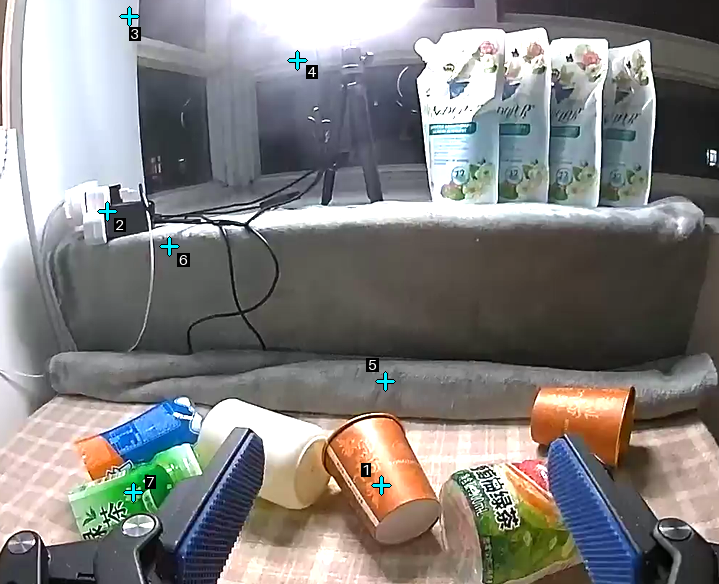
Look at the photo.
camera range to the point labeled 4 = 1.077m
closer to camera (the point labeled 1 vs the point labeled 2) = the point labeled 1
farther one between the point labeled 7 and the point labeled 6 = the point labeled 6
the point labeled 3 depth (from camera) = 0.663m
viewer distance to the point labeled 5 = 0.425m
